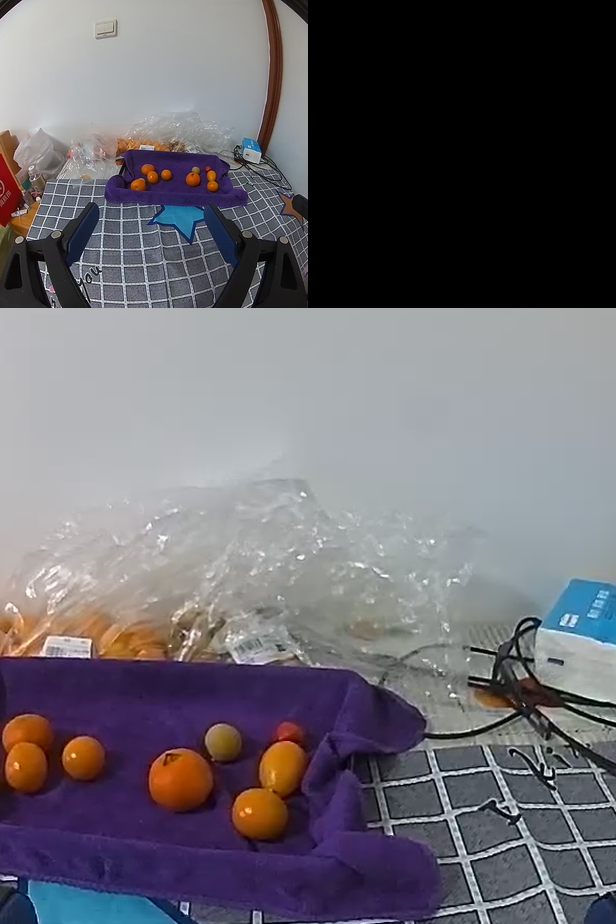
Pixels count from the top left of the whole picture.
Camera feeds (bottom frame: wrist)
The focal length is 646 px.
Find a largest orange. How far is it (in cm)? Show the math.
Position in the image: (181, 779)
Endpoints: (147, 780), (214, 780)
Span in the image = 214 - 147 = 67 px
Actual span ~ 4.4 cm
Distance from the camera = focal length * actual span / span in the image = 646 * 4.4 / 67 = 42.4 cm
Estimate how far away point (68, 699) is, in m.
0.52
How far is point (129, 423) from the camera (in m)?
0.56
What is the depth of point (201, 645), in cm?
54.7
